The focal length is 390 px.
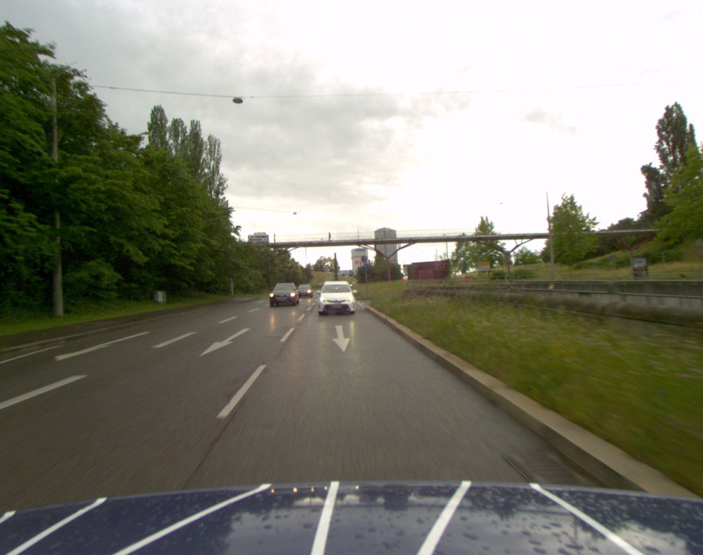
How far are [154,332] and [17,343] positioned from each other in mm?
3946

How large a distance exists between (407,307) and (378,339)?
167 inches

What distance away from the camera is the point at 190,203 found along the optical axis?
94.2 feet

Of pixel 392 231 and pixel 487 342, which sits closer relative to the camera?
pixel 487 342

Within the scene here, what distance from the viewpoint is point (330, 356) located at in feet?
28.5

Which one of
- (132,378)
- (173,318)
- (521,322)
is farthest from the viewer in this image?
(173,318)

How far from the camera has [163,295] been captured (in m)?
29.8

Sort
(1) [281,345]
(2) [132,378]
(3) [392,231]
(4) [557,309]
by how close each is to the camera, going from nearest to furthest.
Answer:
(2) [132,378], (4) [557,309], (1) [281,345], (3) [392,231]

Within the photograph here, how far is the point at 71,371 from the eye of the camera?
771 cm

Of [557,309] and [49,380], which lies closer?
[49,380]

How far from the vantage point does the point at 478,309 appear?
11234mm

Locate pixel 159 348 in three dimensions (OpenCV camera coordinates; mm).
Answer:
(-5256, 1936, 10339)

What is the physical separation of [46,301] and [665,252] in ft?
250

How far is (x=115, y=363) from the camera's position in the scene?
8430 millimetres

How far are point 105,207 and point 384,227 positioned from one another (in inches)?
1923

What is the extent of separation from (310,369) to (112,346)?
6.85 meters

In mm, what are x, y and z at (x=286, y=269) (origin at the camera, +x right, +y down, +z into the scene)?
(-12380, -1481, 72358)

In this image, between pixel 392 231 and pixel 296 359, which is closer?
pixel 296 359

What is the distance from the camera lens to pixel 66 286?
19001 millimetres

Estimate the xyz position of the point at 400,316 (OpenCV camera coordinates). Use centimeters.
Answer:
(159, 130, 1282)

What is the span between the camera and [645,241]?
77572mm

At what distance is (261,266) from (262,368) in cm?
5007

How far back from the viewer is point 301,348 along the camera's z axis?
32.4 ft
